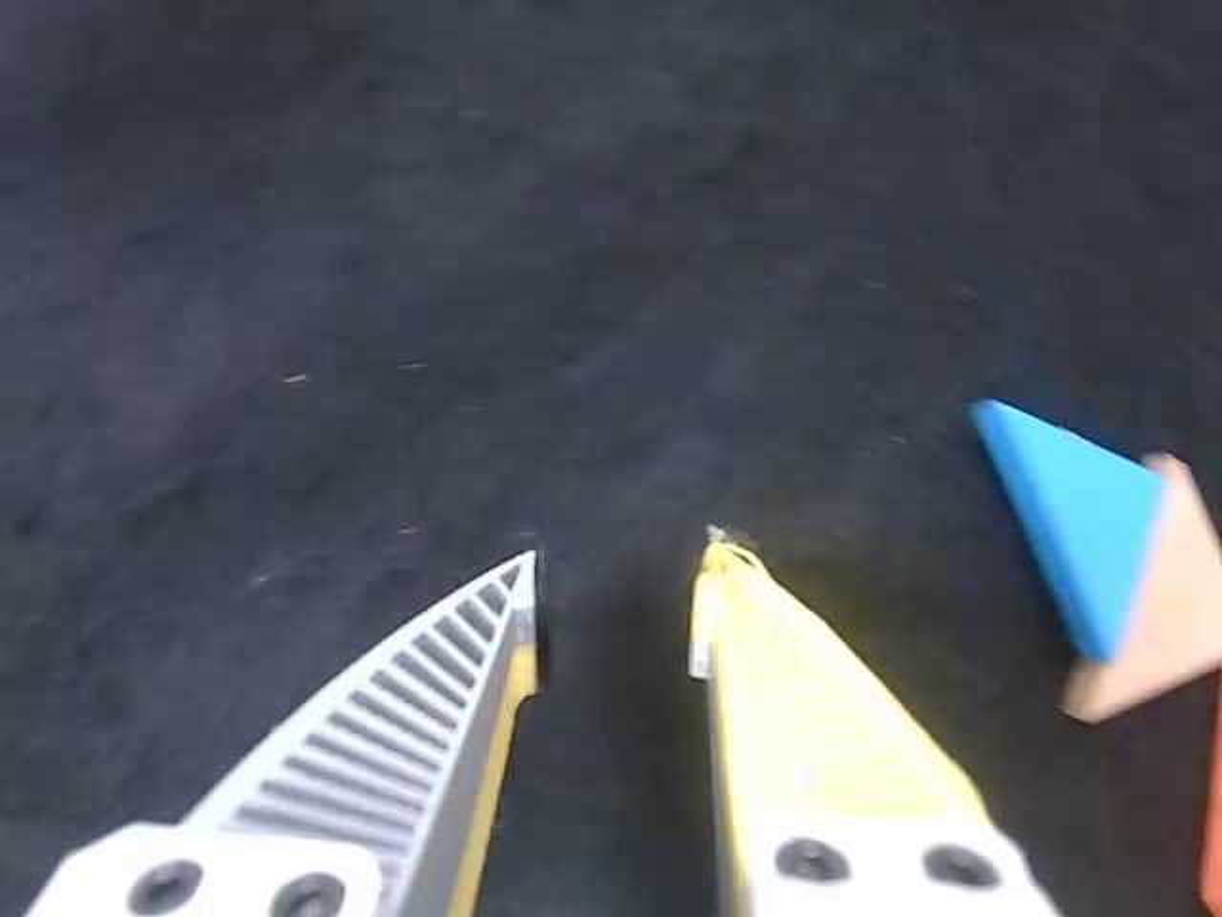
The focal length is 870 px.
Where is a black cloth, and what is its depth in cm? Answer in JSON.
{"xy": [396, 295], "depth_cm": 15.2}
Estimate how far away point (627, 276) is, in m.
0.16
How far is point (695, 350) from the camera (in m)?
0.16
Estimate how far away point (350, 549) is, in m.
0.15
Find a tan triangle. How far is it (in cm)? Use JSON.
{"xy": [1173, 640], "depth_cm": 15.4}
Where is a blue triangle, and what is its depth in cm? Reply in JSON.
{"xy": [1083, 501], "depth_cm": 15.3}
